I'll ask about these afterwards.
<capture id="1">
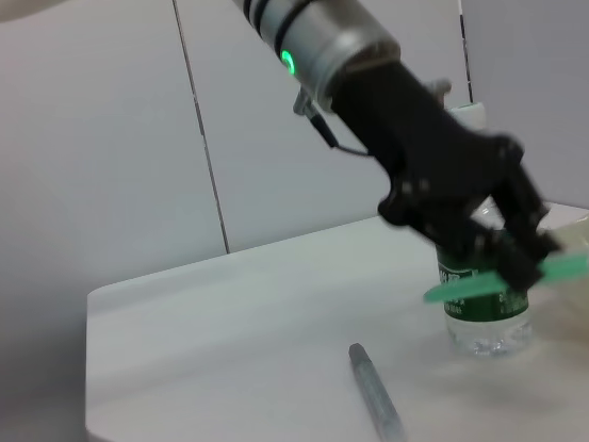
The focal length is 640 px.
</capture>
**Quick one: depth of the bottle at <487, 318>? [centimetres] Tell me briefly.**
46.2 cm from the camera.

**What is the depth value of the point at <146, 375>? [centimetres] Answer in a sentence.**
The camera is 55.0 cm from the point at <146, 375>.

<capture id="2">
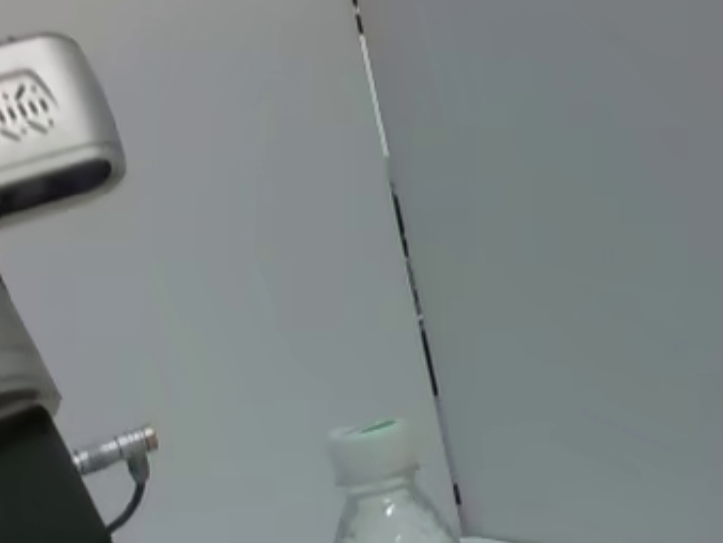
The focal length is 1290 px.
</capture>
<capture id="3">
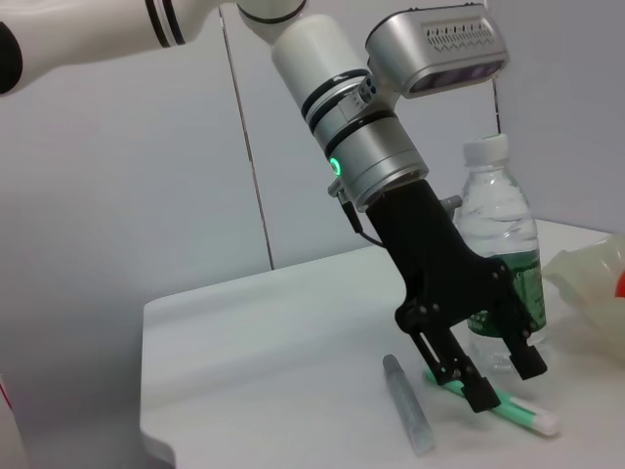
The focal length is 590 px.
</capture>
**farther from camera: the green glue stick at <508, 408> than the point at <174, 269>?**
no

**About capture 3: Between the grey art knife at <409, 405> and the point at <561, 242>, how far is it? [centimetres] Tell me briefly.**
Approximately 45.7 cm.

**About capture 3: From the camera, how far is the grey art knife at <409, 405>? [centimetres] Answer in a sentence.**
It's roughly 42.0 cm from the lens.

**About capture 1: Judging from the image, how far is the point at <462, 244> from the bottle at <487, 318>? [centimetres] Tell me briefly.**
14.1 cm or so.

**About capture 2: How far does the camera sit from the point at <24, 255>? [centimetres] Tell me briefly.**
Roughly 90.5 cm from the viewpoint.

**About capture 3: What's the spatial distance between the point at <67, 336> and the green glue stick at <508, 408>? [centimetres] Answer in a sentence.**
They're about 66.0 cm apart.

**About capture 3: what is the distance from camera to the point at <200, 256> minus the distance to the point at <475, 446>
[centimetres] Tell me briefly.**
Close to 50.4 cm.

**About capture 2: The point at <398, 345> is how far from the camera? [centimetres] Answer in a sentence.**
That's 103.1 cm.

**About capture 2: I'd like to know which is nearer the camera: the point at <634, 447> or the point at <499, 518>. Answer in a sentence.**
It's the point at <634, 447>.

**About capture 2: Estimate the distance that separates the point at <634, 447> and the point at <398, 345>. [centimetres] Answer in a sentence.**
I'd say 25.1 cm.

